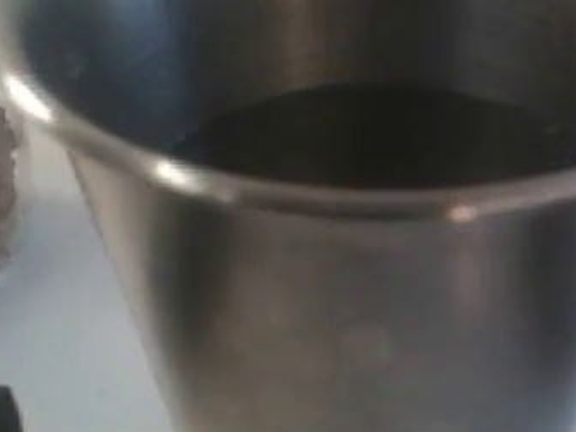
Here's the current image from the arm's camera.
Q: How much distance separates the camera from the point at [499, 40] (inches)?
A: 5.5
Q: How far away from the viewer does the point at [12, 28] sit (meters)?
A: 0.096
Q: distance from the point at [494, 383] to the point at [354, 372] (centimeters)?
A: 1.8
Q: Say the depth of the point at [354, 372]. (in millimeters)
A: 88
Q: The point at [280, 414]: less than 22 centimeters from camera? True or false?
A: true
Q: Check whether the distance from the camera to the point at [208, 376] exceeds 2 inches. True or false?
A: true
